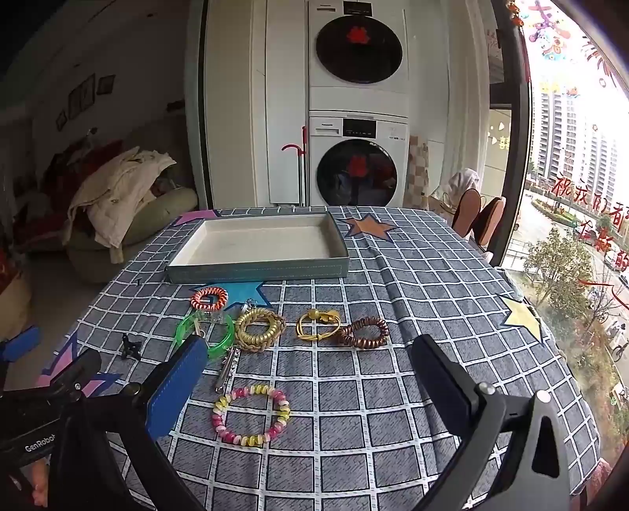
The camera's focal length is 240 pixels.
Need to know the nearer one: the checked tablecloth seen at (393,413) or pixel (193,150).
Answer:
The checked tablecloth seen at (393,413)
Which of pixel (304,365) and pixel (481,127) is at the greater distance from the camera?
Answer:
Pixel (481,127)
please estimate depth for pixel (239,280)
Report lengths in m.
Answer:
0.363 metres
Find the distance between pixel (252,170) and the camera. Report lengths in m.
Answer:
1.149 metres
